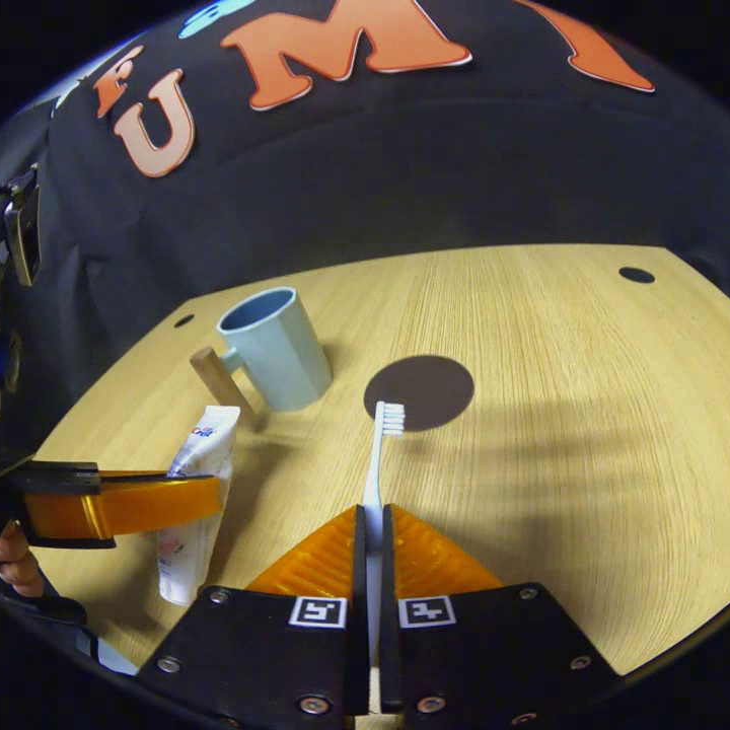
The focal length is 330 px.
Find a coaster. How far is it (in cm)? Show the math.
Location: (419, 391)
Edge pixels: (364, 397), (473, 389)
Size in the image = √((473 - 364)² + (397 - 389)²) = 109 px
Physical size ≈ 10.2 cm
Depth = focal length × physical size / size in the image = 330 × 10.2 / 109 = 30.9 cm
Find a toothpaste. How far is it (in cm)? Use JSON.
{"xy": [187, 559], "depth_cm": 15.7}
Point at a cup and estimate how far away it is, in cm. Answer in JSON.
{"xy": [276, 347], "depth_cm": 26.5}
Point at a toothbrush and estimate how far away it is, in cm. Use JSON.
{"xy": [374, 487], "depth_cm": 15.3}
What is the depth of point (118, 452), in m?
0.358
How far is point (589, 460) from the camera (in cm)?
19.0
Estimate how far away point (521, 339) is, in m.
0.312
